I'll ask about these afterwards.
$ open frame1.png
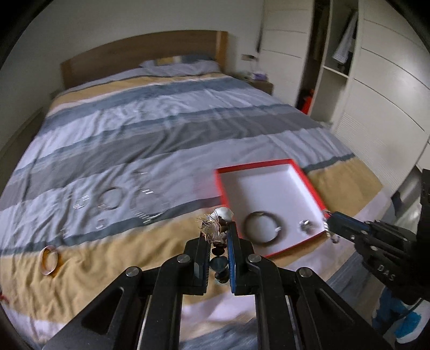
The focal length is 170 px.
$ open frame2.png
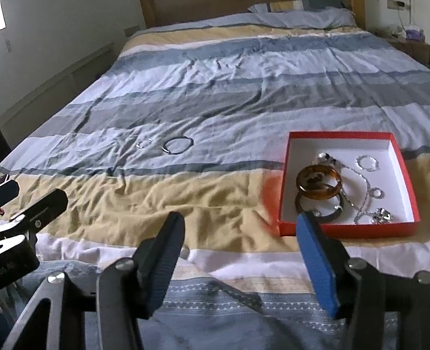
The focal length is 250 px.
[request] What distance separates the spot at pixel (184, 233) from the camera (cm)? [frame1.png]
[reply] 28.2 centimetres.
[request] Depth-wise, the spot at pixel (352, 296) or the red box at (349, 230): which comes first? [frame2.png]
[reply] the spot at pixel (352, 296)
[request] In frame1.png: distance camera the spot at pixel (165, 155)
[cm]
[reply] Estimated at 43.6 centimetres.
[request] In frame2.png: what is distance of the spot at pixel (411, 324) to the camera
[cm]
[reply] Somewhere near 4.7 centimetres.
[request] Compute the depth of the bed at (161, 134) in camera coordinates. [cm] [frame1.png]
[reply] Around 50.9 centimetres.
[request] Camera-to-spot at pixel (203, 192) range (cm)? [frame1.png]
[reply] It's about 35.7 centimetres away.
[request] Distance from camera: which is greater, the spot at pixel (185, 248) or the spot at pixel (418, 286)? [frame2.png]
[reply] The spot at pixel (185, 248) lies farther out.
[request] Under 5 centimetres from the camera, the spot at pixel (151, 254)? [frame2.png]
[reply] No
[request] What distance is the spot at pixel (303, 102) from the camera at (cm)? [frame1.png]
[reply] Approximately 147.2 centimetres.
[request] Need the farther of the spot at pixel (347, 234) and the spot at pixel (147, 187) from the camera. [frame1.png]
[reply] The spot at pixel (147, 187) sits farther back.
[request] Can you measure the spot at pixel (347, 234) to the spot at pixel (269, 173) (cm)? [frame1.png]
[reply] Roughly 29.6 centimetres in a straight line.
